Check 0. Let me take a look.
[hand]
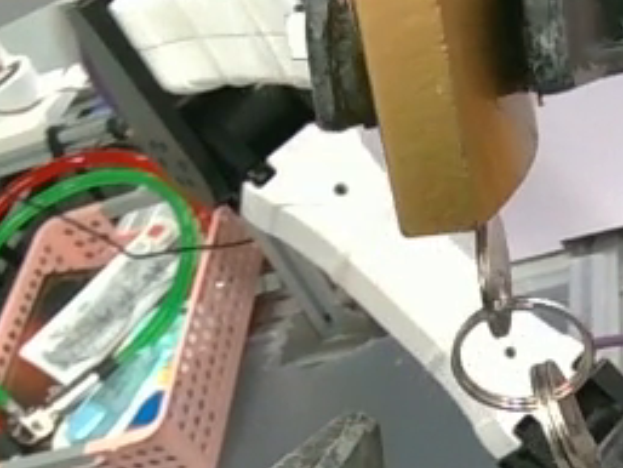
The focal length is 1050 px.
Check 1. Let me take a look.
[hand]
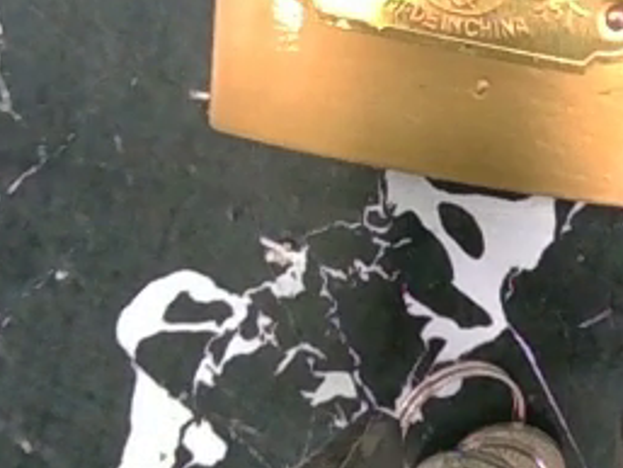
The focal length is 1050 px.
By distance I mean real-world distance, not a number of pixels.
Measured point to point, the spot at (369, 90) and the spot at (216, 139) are 3.3 cm apart.
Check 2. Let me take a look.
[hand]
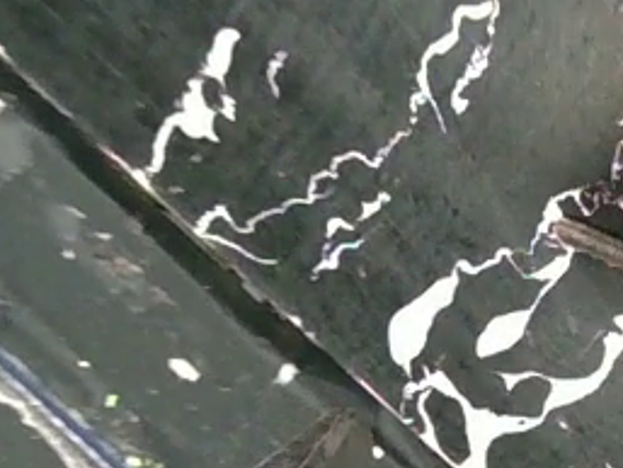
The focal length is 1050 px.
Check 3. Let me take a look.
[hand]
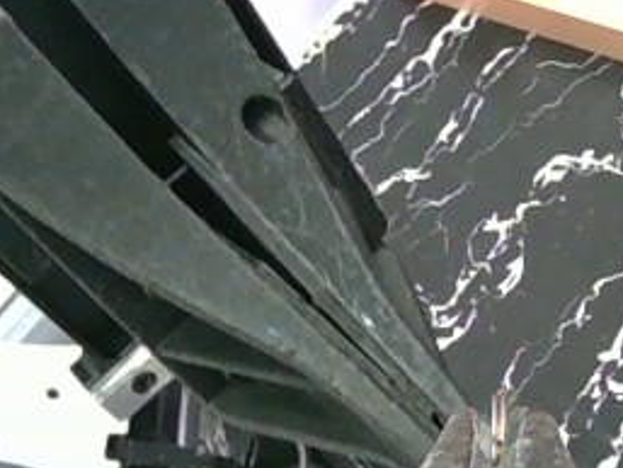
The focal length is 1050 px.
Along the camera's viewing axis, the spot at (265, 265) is 19.7 cm out.
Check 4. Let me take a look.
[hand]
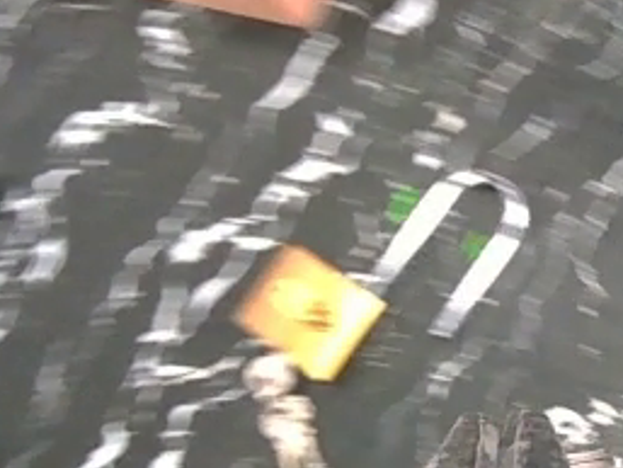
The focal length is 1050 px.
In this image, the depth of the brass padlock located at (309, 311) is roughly 51.2 cm.
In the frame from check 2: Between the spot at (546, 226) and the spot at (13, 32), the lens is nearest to the spot at (546, 226).
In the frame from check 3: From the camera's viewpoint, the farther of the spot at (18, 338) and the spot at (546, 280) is the spot at (18, 338).
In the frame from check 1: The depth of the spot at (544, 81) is 13.6 cm.
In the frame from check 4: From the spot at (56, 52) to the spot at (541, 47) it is 28.8 cm.
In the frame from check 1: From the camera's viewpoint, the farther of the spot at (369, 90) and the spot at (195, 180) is the spot at (195, 180).
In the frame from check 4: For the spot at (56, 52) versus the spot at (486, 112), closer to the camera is the spot at (486, 112).
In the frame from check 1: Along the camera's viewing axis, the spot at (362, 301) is 17.0 cm out.
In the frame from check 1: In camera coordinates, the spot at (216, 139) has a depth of 16.7 cm.
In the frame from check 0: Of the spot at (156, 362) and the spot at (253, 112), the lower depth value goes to the spot at (253, 112).
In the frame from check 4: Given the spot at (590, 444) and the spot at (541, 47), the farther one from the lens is the spot at (541, 47).
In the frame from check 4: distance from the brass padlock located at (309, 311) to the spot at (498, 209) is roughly 10.2 cm
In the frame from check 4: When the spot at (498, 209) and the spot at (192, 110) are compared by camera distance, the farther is the spot at (192, 110).
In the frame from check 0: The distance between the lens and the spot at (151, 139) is 56.3 cm.
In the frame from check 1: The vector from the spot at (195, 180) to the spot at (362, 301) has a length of 3.1 cm.
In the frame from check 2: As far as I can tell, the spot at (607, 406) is 20.7 cm from the camera.
